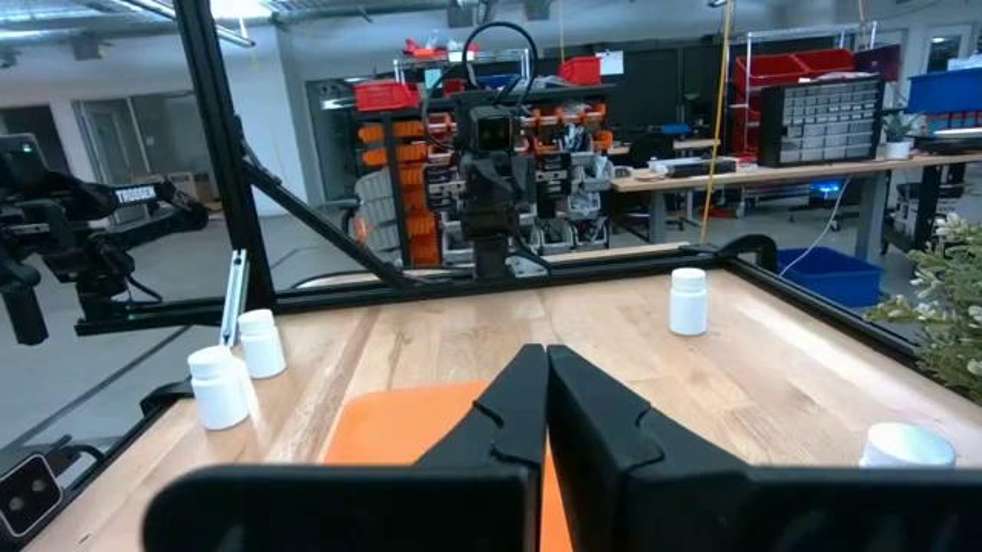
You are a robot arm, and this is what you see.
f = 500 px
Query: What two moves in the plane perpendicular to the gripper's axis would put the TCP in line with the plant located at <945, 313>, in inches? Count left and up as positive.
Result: [-8.7, -1.9]
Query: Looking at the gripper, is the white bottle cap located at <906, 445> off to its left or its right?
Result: right
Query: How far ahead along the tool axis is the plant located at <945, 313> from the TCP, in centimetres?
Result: 13.3
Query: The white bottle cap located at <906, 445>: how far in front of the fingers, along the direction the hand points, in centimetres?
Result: 11.8
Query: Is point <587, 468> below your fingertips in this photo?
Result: yes
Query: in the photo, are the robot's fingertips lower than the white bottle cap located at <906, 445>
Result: no
